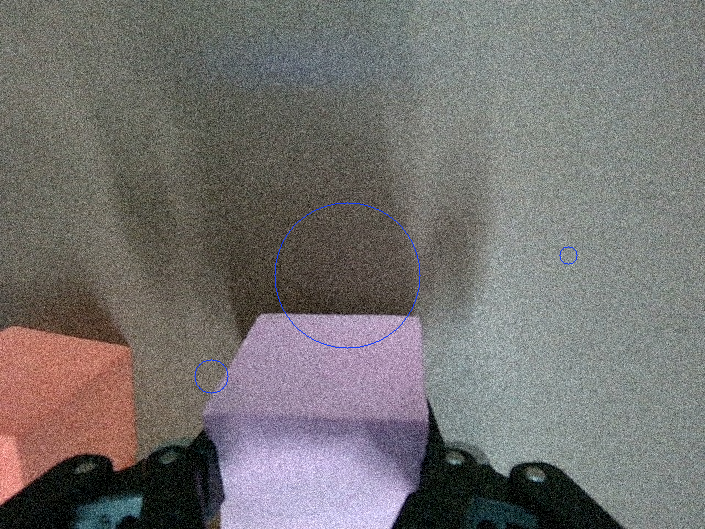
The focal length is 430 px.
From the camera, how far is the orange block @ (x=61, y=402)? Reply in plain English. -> The camera is separated from the orange block @ (x=61, y=402) by 6.2 inches.
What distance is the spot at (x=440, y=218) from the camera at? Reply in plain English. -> The depth at the spot at (x=440, y=218) is 6.4 inches.
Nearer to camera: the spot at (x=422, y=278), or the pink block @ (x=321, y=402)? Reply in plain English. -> Between the pink block @ (x=321, y=402) and the spot at (x=422, y=278), the nearer to the camera turns out to be the pink block @ (x=321, y=402).
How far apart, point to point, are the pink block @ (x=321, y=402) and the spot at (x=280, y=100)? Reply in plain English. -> Taking depth into account, the pink block @ (x=321, y=402) and the spot at (x=280, y=100) are 4.2 inches apart.
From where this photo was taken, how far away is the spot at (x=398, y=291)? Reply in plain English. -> In this image, the depth of the spot at (x=398, y=291) is roughly 6.8 inches.
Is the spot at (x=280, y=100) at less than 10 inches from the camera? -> Yes
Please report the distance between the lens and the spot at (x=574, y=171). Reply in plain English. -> From the lens, the spot at (x=574, y=171) is about 6.0 inches away.
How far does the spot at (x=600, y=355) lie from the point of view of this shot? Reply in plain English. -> In camera coordinates, the spot at (x=600, y=355) has a depth of 6.8 inches.
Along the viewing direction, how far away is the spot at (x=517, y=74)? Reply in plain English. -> In camera coordinates, the spot at (x=517, y=74) has a depth of 5.7 inches.
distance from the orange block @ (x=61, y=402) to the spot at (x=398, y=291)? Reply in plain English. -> Between the orange block @ (x=61, y=402) and the spot at (x=398, y=291), the distance is 5.3 inches.
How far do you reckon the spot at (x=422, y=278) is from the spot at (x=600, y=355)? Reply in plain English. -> As the crow flies, the spot at (x=422, y=278) to the spot at (x=600, y=355) is 3.1 inches.
